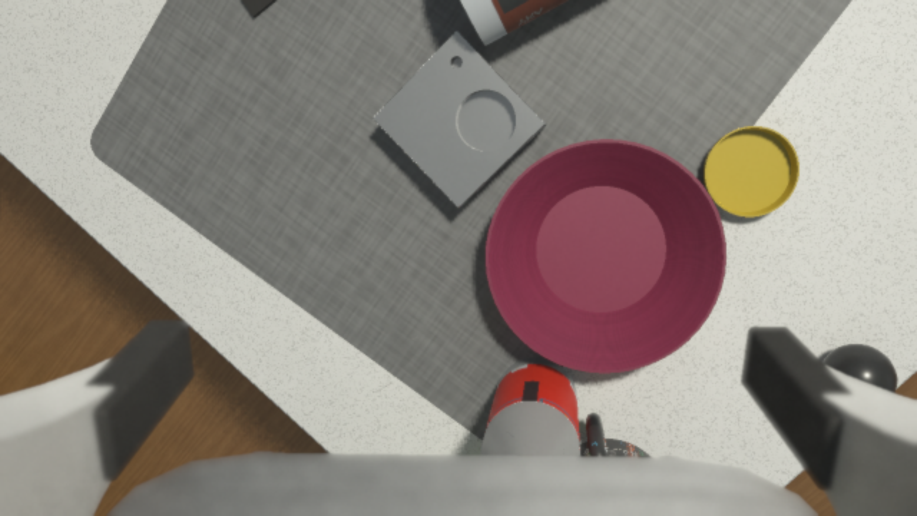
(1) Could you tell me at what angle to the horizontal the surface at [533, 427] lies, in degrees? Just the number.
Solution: 63
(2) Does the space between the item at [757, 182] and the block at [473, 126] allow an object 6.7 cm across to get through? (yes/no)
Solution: yes
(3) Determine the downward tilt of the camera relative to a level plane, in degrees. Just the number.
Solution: 78
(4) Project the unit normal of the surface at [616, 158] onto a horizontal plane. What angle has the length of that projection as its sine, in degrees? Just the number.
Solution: 53
